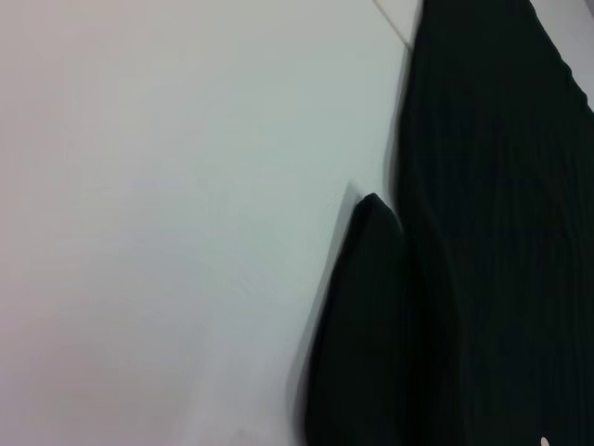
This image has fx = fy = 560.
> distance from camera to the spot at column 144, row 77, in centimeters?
about 19.0 centimeters
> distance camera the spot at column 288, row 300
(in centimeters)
about 21.3 centimeters
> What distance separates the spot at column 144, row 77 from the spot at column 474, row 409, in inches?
about 8.4 inches
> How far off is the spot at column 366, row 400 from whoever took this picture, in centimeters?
about 22.5 centimeters
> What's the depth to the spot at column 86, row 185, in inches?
about 6.4 inches
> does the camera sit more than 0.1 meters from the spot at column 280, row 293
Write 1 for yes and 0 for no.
1
